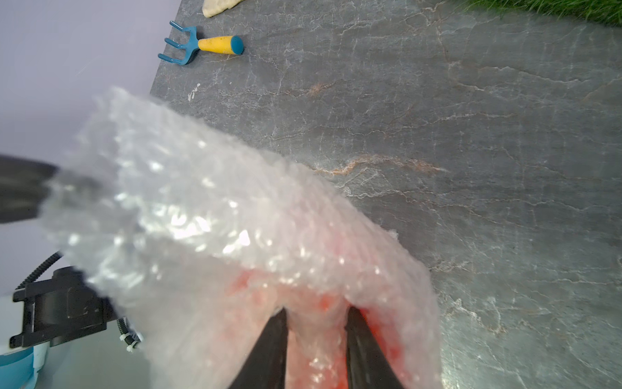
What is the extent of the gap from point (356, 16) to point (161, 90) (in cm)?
41.7

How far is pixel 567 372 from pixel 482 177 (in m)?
0.149

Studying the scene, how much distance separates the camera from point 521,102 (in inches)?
7.98

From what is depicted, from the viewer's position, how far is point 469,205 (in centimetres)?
21.3

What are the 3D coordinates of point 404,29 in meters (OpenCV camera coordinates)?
(0.106, -0.175, 0.258)

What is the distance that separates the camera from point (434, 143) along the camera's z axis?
9.12 inches

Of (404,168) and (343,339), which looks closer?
(343,339)

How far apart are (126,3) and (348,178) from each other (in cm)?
57.0

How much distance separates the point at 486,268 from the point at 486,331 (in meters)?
0.049

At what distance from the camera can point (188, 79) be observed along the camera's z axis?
1.441 feet

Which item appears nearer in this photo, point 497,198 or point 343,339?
point 343,339

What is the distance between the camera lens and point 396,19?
26.4cm

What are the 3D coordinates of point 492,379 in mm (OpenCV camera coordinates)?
(151, 143, 193)

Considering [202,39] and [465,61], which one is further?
[202,39]

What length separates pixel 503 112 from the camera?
0.684 feet

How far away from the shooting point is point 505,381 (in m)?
0.189

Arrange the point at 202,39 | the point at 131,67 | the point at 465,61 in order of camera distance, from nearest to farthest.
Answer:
the point at 465,61 < the point at 202,39 < the point at 131,67

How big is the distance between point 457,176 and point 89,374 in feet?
2.366

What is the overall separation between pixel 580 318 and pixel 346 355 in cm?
20.8

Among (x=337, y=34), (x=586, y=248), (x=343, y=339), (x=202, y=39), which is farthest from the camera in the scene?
(x=202, y=39)

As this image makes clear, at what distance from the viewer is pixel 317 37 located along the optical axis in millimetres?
312

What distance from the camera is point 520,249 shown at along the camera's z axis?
0.193 meters

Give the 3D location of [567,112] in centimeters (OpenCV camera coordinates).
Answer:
(21.2, -6.4, 18.8)
